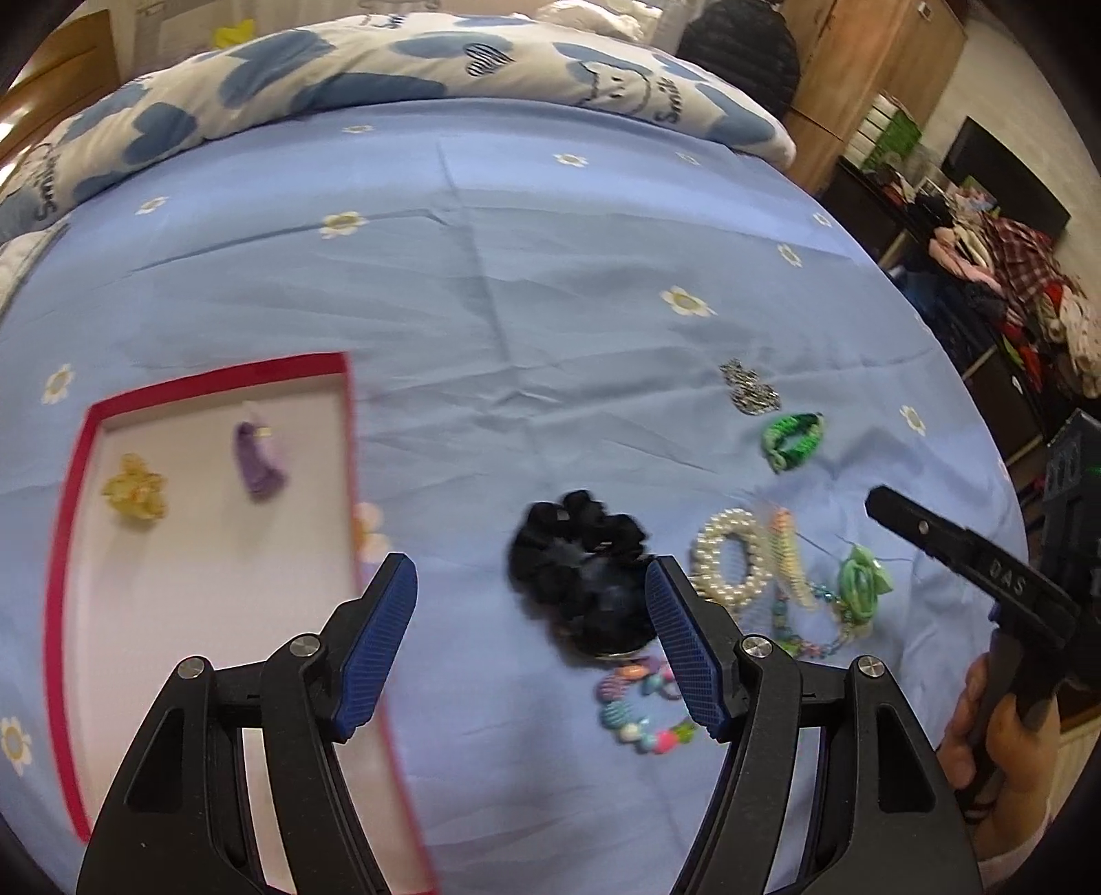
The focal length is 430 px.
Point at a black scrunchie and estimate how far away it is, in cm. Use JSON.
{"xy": [579, 560], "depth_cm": 19.4}
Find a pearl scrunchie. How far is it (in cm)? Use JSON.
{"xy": [731, 523], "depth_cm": 23.3}
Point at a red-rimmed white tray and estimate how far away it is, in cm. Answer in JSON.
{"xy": [231, 576], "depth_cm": 17.2}
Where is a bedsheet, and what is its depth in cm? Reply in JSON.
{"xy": [495, 259], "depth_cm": 33.0}
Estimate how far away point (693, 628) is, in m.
0.084
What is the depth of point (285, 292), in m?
0.276
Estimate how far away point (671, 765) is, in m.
0.159
